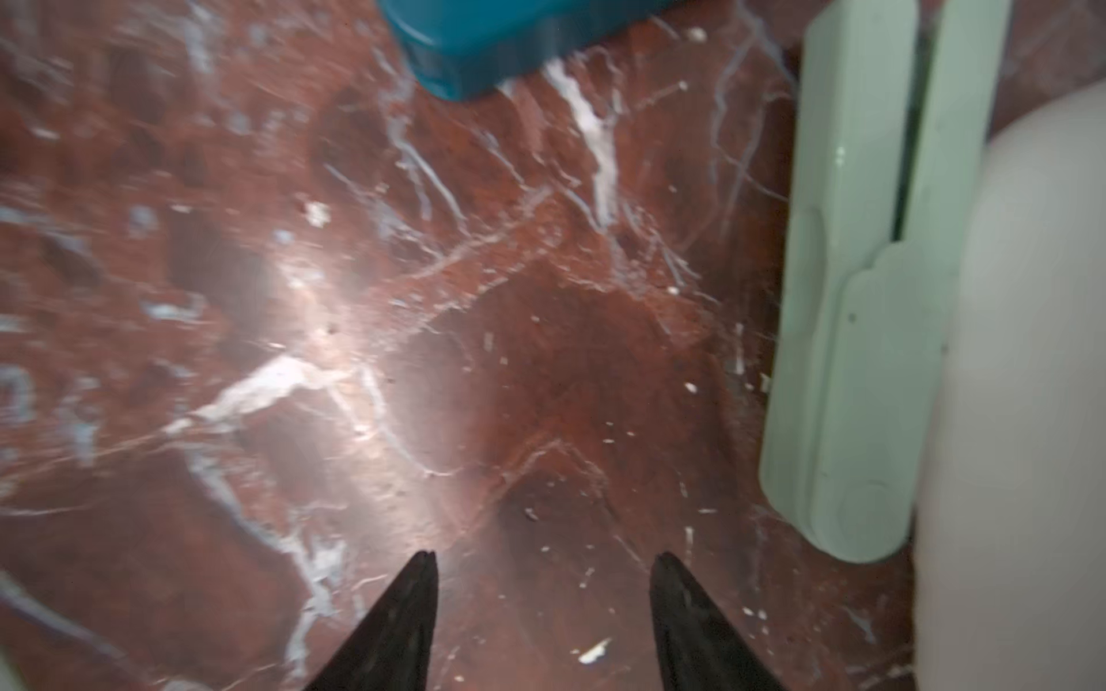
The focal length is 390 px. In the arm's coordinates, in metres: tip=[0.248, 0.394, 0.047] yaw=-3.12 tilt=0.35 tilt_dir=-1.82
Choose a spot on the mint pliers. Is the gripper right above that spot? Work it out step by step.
Mint pliers: pixel (856, 300)
Spot straight below the gripper: (532, 496)
Gap right in the image ≈ 0.084 m
Gap up in the image ≈ 0.062 m
Image right, in the arm's axes = (cos(yaw), sin(yaw)) = (cos(-3.12), sin(-3.12)) = (-1.000, -0.022)
Image up, in the arm's axes = (-sin(yaw), cos(yaw)) = (0.022, -1.000)
Move = gap right · image right + gap up · image up = 0.084 · (-1.000, -0.022) + 0.062 · (0.022, -1.000) = (-0.083, -0.064) m
Goal = tip + move = (0.248, 0.394) + (-0.083, -0.064) = (0.165, 0.330) m
Length of the move = √((-0.083)² + (-0.064)²) = 0.105 m
Lined up (within 0.02 m)? 0.105 ≥ 0.02, so no
